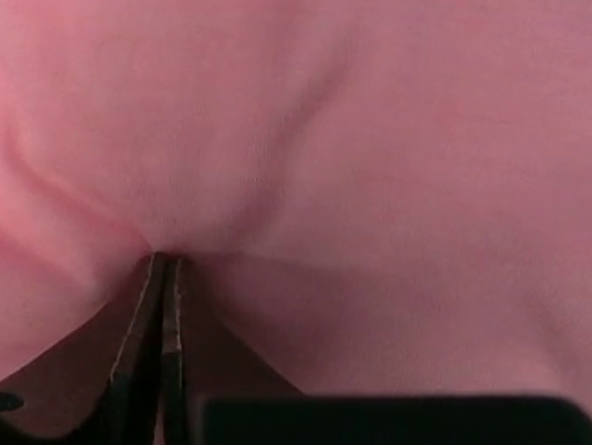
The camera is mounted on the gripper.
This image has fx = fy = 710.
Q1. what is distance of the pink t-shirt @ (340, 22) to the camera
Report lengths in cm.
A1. That's 15.2 centimeters.

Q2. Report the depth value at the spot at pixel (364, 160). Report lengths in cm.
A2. 15.7 centimeters from the camera.

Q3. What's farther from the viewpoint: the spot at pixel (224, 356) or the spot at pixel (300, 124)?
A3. the spot at pixel (300, 124)

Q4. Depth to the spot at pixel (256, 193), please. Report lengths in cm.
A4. Roughly 15.5 centimeters from the viewpoint.

